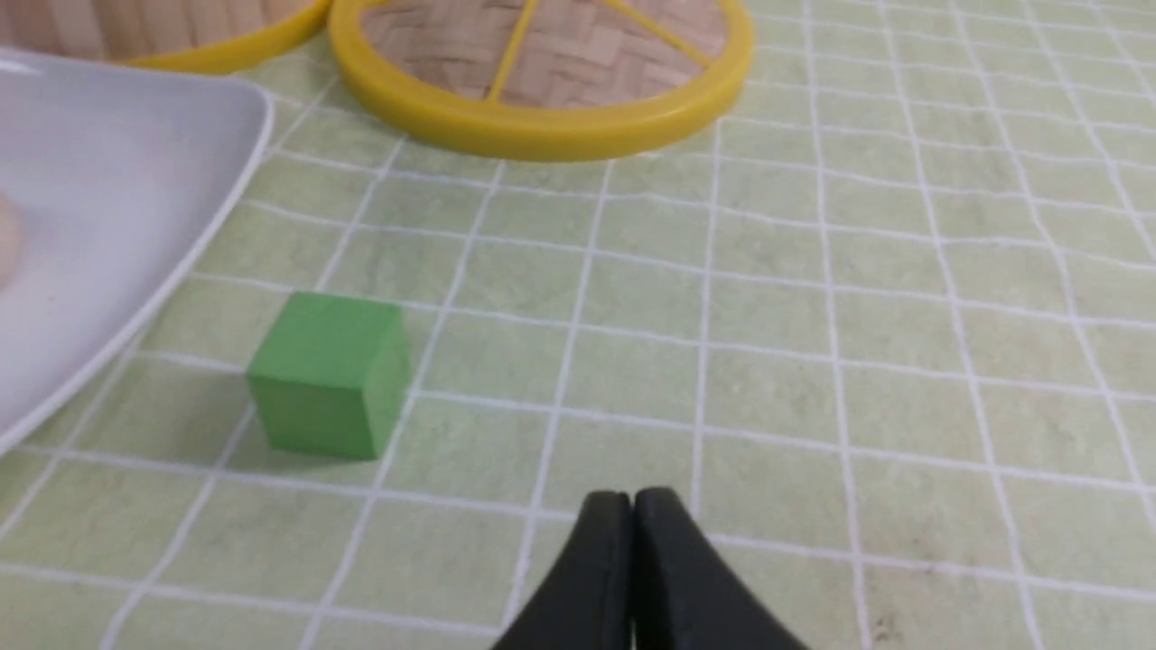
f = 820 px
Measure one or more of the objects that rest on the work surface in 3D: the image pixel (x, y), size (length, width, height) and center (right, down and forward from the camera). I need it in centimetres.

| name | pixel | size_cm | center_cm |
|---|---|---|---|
| green cube | [330, 376] | [3.7, 3.6, 3.5] | [-7.4, 1.8, 25.7] |

